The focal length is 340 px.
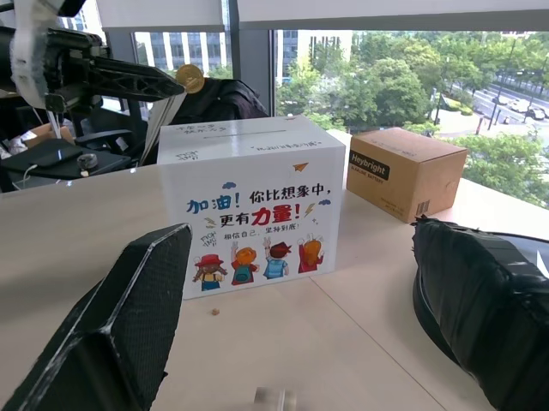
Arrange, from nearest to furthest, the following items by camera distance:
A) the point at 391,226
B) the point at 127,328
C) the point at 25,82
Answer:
the point at 127,328, the point at 25,82, the point at 391,226

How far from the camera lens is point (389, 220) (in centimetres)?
45.4

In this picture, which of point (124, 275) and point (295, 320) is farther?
point (295, 320)

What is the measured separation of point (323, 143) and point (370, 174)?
0.211m

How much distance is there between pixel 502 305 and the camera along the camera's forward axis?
0.064 meters

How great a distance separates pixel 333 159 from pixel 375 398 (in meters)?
0.180

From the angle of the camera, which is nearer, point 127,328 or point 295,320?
point 127,328

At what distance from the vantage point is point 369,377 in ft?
0.803

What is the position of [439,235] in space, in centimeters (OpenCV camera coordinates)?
(4.2, 0.7, 8.6)

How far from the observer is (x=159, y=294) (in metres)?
0.075

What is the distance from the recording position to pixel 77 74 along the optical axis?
237 mm

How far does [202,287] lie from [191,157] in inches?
4.90

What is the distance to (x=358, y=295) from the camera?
323 mm

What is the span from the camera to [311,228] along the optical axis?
0.311 meters

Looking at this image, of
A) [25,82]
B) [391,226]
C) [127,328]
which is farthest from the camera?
[391,226]

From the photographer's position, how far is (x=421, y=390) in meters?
0.237

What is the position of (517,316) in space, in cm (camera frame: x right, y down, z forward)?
(4.4, 2.0, 6.1)

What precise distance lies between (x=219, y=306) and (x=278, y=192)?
0.120 meters

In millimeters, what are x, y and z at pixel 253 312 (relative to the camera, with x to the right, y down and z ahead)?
(-16, 94, 305)

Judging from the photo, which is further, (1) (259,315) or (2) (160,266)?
(1) (259,315)

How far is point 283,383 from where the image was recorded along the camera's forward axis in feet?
0.792

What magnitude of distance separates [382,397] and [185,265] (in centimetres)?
20.2

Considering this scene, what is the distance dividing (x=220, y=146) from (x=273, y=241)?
0.316 feet
